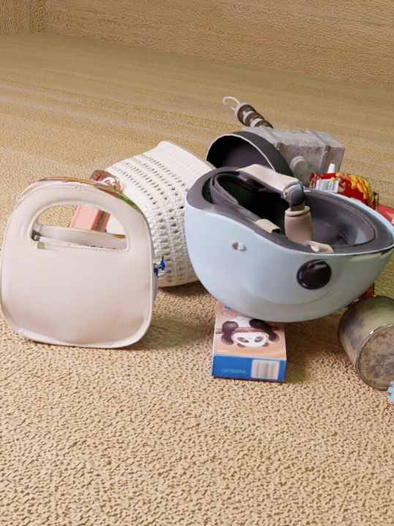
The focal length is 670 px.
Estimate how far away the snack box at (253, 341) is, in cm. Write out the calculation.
Opposite edges: (219, 302), (219, 377)
Actual size ≈ 9.4 cm
Apparent size = 377 - 302 = 75 px
Depth = focal length · actual size / apparent size = 670 · 9.4 / 75 = 84.0 cm
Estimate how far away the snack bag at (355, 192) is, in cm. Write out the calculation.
Opposite edges: (317, 173), (371, 295)
Actual size ≈ 20.2 cm
Apparent size = √((371 - 317)² + (295 - 173)²) = 133 px
Depth = focal length · actual size / apparent size = 670 · 20.2 / 133 = 101.8 cm
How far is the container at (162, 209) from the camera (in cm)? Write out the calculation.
Opposite edges: (137, 154), (195, 281)
Actual size ≈ 20.8 cm
Apparent size = √((195 - 137)² + (281 - 154)²) = 140 px
Depth = focal length · actual size / apparent size = 670 · 20.8 / 140 = 99.5 cm
